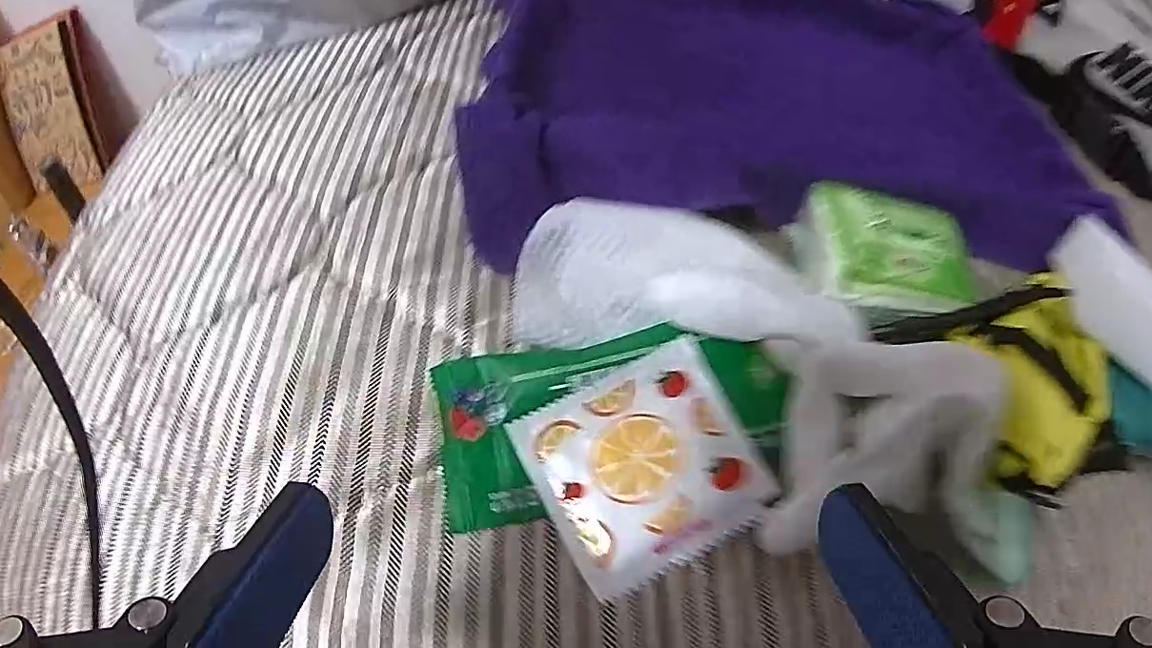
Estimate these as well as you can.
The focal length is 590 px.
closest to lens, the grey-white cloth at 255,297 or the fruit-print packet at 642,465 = fruit-print packet
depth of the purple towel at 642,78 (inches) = 12
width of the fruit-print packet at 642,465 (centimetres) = 6
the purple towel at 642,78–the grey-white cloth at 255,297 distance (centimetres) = 22
